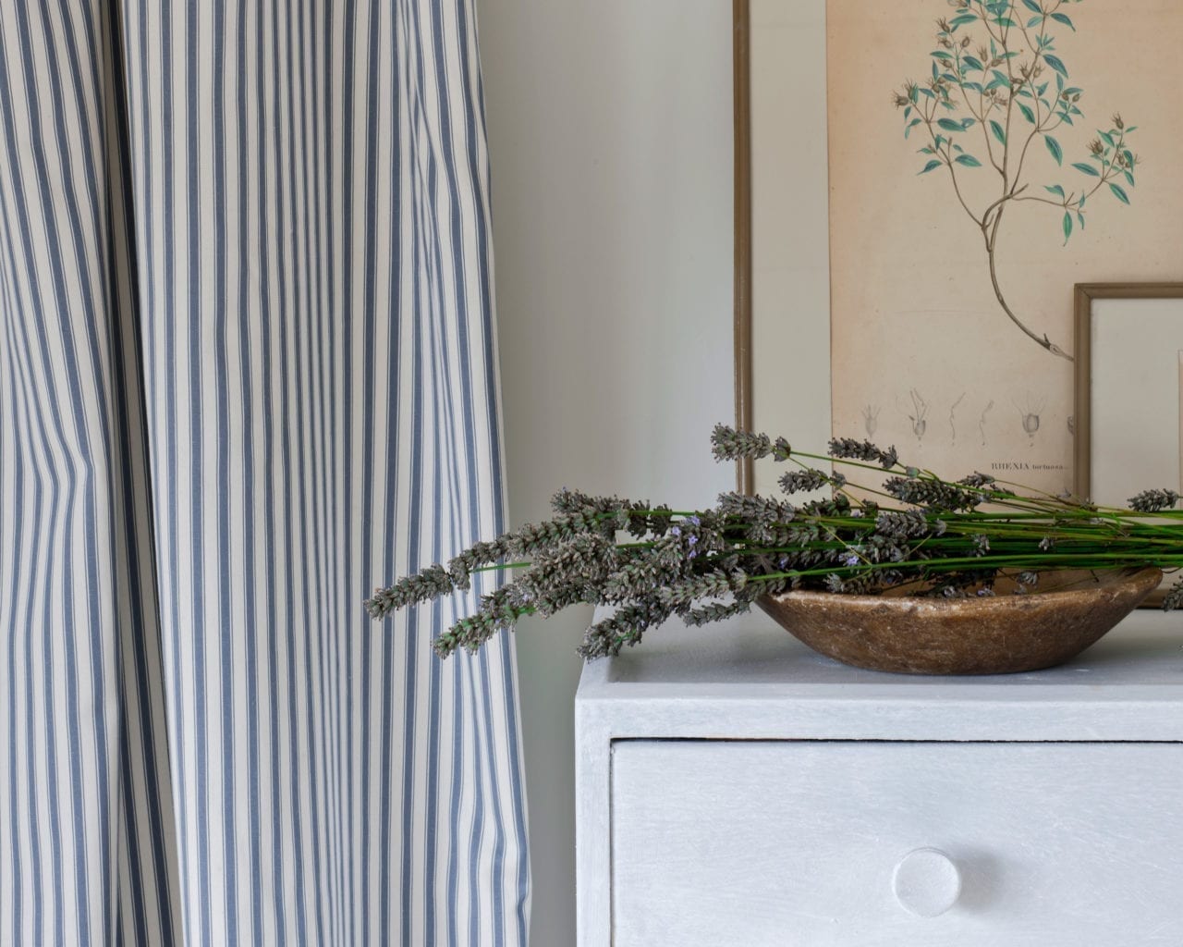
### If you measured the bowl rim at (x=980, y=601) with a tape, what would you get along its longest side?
roughly 239 mm

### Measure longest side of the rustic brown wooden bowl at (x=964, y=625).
roughly 236 mm

